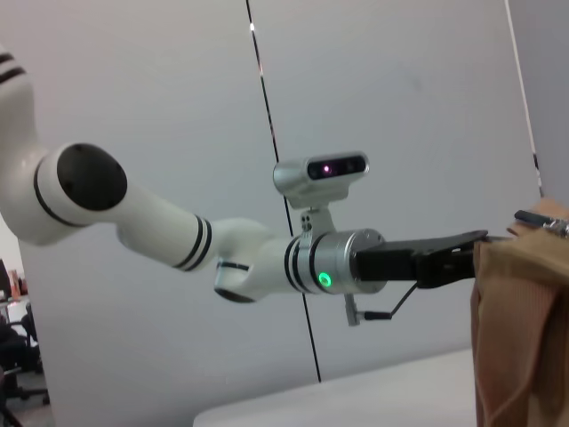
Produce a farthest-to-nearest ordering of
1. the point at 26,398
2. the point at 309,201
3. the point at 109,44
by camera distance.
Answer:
1. the point at 26,398
2. the point at 109,44
3. the point at 309,201

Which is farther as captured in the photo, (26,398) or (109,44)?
(26,398)

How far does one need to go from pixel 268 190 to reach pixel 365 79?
0.231 meters

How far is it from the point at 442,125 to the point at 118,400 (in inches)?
25.53

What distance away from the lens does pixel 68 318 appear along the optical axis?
795mm

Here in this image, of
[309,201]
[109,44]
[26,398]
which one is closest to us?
[309,201]

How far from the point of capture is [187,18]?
2.658 ft

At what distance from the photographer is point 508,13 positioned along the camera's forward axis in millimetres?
862

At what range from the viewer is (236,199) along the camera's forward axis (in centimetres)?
82.7

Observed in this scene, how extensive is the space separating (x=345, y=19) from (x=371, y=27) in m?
0.042

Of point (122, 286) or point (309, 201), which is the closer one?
point (309, 201)

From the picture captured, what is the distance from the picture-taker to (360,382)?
77.9cm

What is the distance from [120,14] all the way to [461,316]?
697 millimetres

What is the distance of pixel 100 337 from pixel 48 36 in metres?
0.444

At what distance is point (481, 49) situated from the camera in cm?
85.8

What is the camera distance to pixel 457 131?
860 millimetres

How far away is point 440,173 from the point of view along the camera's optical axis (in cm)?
85.9

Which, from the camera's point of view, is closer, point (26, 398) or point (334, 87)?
point (334, 87)

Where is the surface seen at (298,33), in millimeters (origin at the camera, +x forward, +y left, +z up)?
(829, -12, 278)

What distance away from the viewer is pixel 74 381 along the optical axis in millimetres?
796

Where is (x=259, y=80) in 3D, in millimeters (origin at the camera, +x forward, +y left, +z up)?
(825, 48, 206)

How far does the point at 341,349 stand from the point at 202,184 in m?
0.336

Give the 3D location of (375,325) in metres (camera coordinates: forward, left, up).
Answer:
(0.851, -0.134, -0.174)
